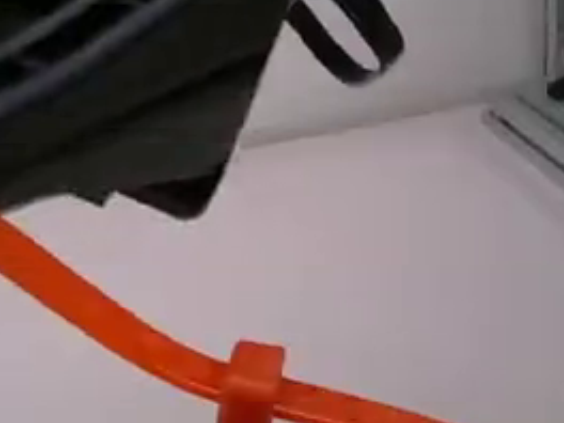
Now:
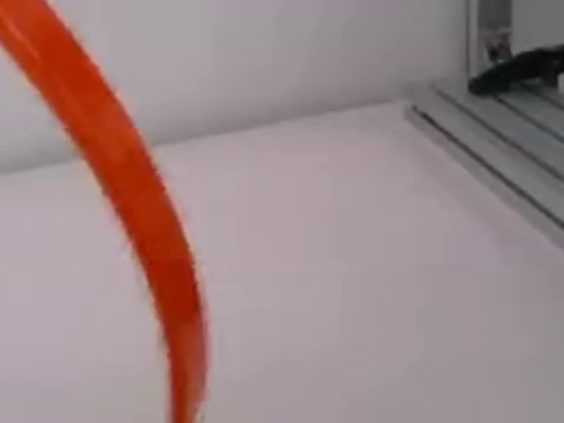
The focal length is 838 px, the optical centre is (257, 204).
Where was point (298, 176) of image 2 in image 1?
[376, 181]
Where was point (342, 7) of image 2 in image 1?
[419, 12]
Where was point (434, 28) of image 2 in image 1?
[512, 32]
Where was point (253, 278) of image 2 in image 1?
[337, 283]
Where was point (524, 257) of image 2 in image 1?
out of view
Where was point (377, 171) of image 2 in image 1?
[455, 176]
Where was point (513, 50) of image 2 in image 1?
out of view
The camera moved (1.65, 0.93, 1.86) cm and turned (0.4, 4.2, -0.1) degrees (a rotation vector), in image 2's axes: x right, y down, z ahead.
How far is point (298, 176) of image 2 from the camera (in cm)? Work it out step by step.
Match in image 1: (376, 181)
Lens distortion: small
Corrected for the turn = (376, 181) rotated by (-0.4, -4.2, 0.1) degrees = (314, 187)
Parallax in x = 314 − 298 = 16 px
Pixels from centre = 314 − 257 = 57 px
Depth = (focal length × move right − pixels from centre × move ahead) / parallax = (838 × 1.65 − 57 × 1.86) / 16 = (1382.7 − 106.02) / 16 = 1276.68 / 16 = 79.8 cm
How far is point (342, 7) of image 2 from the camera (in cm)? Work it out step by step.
Match in image 1: (419, 12)
Lens distortion: small
Corrected for the turn = (419, 12) rotated by (-0.4, -4.2, 0.1) degrees = (356, 21)
Parallax in x = 356 − 342 = 14 px
Pixels from centre = 356 − 257 = 99 px
Depth = (focal length × move right − pixels from centre × move ahead) / parallax = (838 × 1.65 − 99 × 1.86) / 14 = (1382.7 − 184.14) / 14 = 1198.56 / 14 = 85.6 cm
